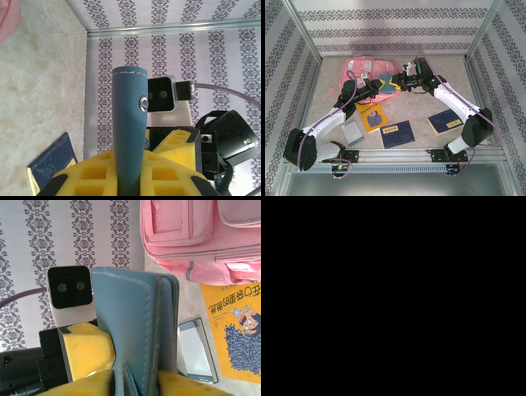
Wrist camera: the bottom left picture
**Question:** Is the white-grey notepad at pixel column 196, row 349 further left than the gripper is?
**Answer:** No.

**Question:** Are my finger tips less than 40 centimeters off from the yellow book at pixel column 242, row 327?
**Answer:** Yes.

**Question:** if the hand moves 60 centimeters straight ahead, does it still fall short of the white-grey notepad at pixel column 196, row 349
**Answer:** No.

